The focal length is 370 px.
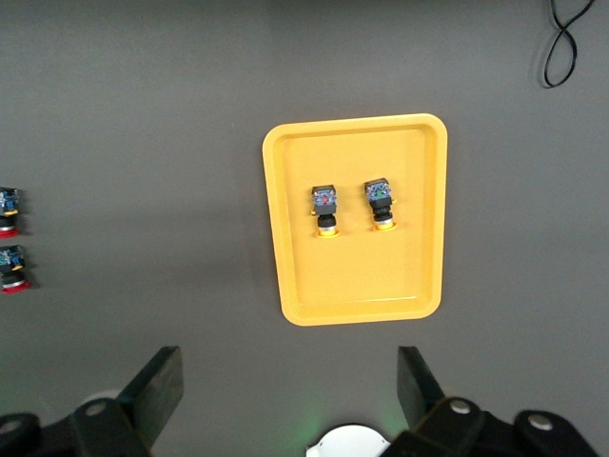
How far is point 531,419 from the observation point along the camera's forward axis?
0.324 ft

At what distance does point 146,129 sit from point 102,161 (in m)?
0.090

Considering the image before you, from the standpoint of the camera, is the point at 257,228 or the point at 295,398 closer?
the point at 257,228

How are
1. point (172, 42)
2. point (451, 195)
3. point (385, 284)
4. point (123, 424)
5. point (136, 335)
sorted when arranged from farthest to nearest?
point (136, 335), point (385, 284), point (451, 195), point (172, 42), point (123, 424)

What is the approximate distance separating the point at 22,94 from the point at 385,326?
688 mm

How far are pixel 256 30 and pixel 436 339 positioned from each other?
1.935 ft

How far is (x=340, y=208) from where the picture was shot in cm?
59.1

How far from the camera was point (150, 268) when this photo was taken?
63.2 centimetres

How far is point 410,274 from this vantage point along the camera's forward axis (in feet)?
2.059

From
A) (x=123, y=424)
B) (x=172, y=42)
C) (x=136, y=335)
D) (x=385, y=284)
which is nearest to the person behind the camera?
(x=123, y=424)

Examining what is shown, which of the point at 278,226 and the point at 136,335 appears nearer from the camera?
the point at 278,226

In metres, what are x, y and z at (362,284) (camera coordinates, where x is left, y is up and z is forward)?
(-0.094, -0.094, 0.636)

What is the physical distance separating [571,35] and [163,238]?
2.219 feet

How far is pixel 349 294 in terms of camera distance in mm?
642

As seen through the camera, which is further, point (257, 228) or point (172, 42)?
point (257, 228)

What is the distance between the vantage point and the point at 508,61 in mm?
518

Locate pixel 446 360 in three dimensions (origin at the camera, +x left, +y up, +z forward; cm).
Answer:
(-26.1, -24.4, 68.5)

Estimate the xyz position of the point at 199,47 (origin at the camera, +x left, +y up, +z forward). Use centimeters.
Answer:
(15.3, 25.9, 51.8)

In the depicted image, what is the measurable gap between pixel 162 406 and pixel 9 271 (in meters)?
0.656

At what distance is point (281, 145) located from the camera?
55.2 cm

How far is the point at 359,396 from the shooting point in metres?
0.716

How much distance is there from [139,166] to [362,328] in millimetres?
466

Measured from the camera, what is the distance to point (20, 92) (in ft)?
1.775
